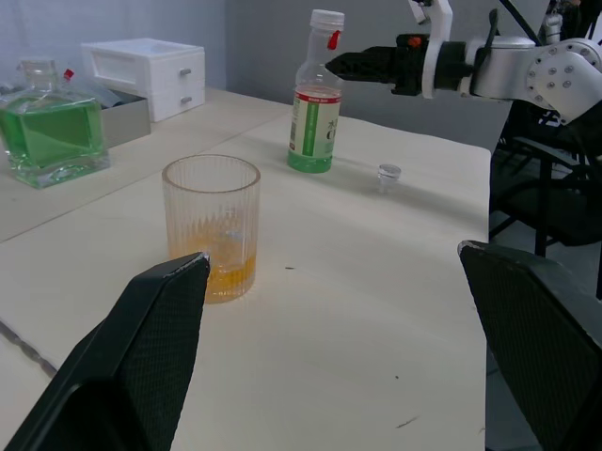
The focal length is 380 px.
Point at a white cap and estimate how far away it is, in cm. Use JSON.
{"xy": [331, 21], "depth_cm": 42.4}
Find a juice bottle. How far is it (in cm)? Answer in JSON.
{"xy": [316, 107], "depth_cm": 46.6}
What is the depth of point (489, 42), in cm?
35.4
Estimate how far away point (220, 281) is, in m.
0.276
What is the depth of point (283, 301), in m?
0.294
